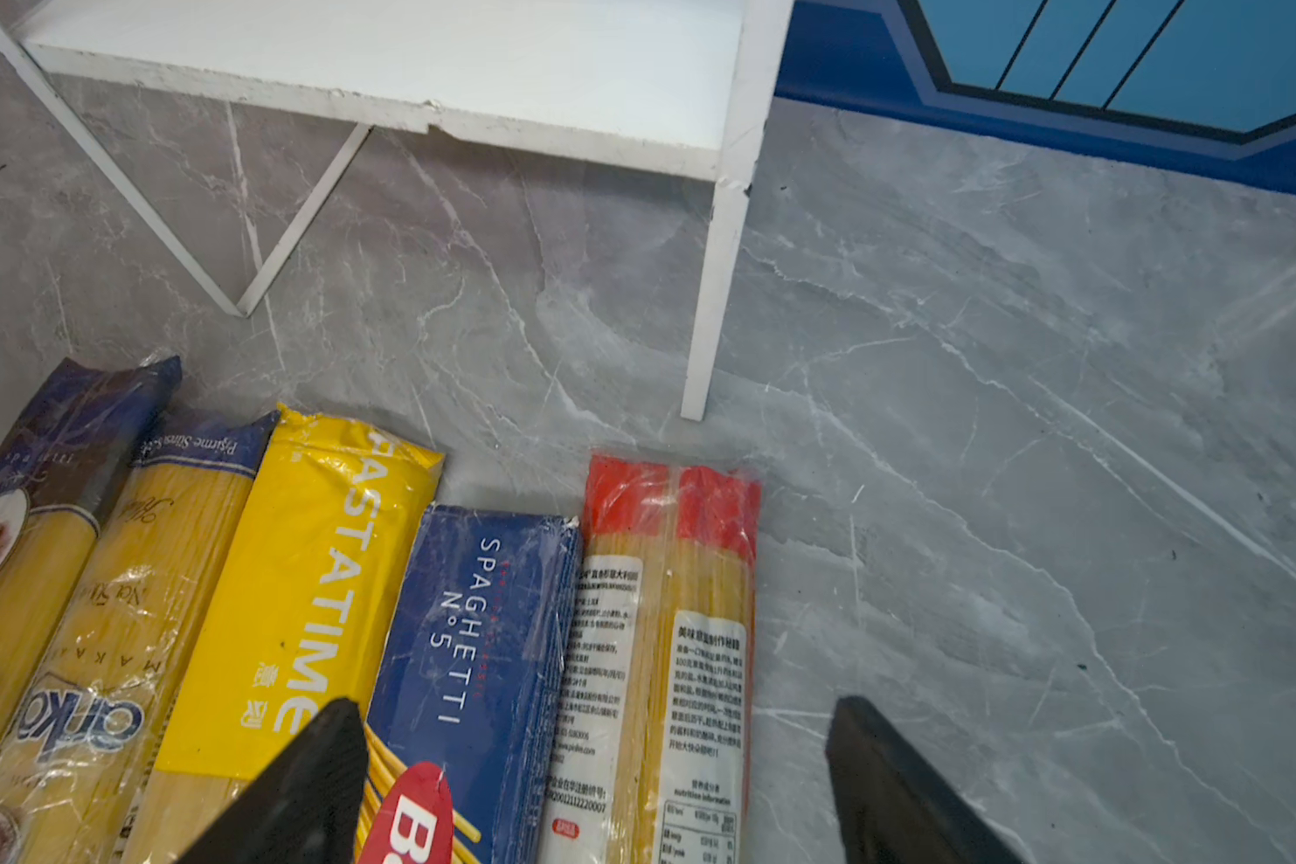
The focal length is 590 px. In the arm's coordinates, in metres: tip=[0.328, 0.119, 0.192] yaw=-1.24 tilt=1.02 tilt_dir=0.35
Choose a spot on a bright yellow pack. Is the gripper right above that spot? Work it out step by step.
Bright yellow pack: at (290, 642)
Going straight down, the gripper lands at: (611, 757)
Gap right in the picture ≈ -0.132 m
Gap up in the picture ≈ 0.040 m
Picture right, in the arm's axes = (cos(yaw), sin(yaw)) = (cos(-1.24), sin(-1.24)) = (0.325, -0.946)
Picture up, in the arm's axes = (-sin(yaw), cos(yaw)) = (0.946, 0.325)
Move = gap right × picture right + gap up × picture up = -0.132 × (0.325, -0.946) + 0.040 × (0.946, 0.325) = (-0.005, 0.138) m
Goal = tip + move = (0.328, 0.119) + (-0.005, 0.138) = (0.323, 0.257) m
Length of the move = √((-0.005)² + 0.138²) = 0.138 m
Lined up (within 0.02 m)? 0.138 ≥ 0.02, so no
